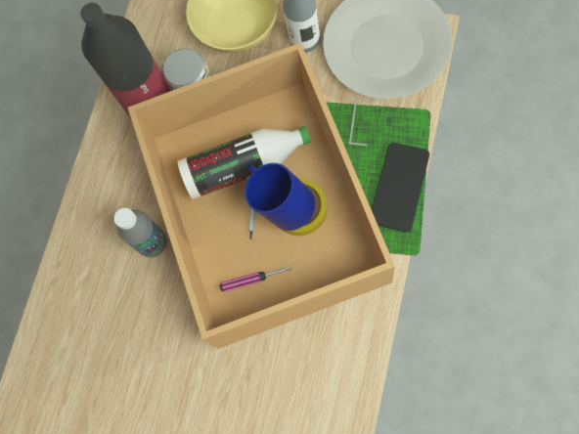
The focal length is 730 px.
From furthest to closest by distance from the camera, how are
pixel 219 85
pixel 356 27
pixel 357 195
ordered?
pixel 356 27
pixel 219 85
pixel 357 195

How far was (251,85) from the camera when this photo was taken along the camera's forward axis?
4.056ft

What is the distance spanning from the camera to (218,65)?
1321 mm

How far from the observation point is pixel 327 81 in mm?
1290

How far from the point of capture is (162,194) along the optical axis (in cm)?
114.1

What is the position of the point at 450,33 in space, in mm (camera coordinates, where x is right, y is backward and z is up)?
(280, -1265, 319)

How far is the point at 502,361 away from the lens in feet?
5.799

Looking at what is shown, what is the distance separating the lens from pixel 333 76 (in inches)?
50.85

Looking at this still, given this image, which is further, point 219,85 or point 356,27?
point 356,27

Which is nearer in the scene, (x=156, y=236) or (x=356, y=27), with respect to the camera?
(x=156, y=236)

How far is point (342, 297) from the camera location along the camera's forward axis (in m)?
1.141

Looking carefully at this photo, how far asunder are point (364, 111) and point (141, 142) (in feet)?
1.265

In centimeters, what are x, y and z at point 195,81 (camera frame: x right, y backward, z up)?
(-15.5, -119.4, 22.2)

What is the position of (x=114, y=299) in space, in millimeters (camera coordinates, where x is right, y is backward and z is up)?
(-291, -1214, -138)

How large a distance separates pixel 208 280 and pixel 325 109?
1.109ft

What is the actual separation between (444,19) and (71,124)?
120.1 cm

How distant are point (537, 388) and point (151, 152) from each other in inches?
44.07

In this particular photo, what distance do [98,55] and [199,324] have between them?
419mm

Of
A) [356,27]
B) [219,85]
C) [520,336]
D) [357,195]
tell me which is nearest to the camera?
[357,195]

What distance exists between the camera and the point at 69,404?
1.171m

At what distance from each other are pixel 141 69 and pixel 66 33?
3.849 ft

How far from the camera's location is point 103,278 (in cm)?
122.7

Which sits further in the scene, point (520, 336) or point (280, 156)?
point (520, 336)
